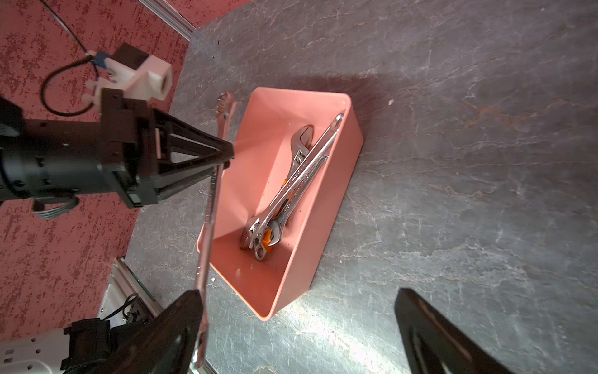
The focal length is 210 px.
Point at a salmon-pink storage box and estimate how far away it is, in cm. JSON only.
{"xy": [256, 190], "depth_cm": 35.1}
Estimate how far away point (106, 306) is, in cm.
61.6
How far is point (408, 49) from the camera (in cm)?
27.6
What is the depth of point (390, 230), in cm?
24.3
